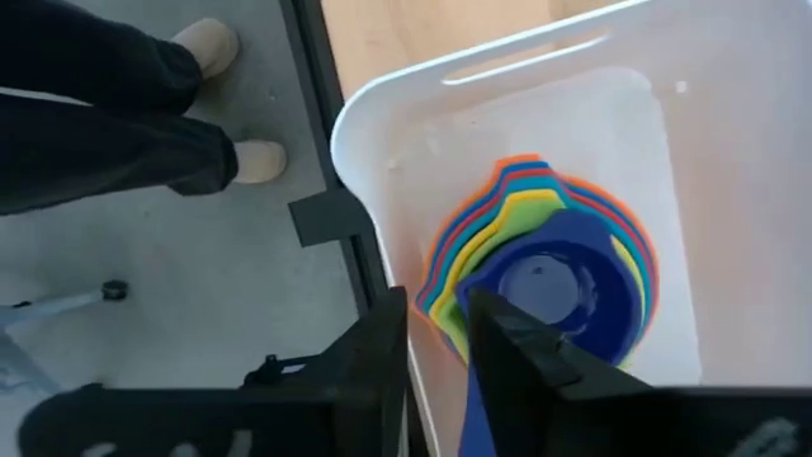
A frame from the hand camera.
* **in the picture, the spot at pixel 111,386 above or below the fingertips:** Below.
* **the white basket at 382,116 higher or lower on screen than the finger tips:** Higher.
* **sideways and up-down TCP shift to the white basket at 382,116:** Left 18 mm, up 42 mm.
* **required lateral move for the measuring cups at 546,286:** Right.
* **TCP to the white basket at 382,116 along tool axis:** 61 mm.
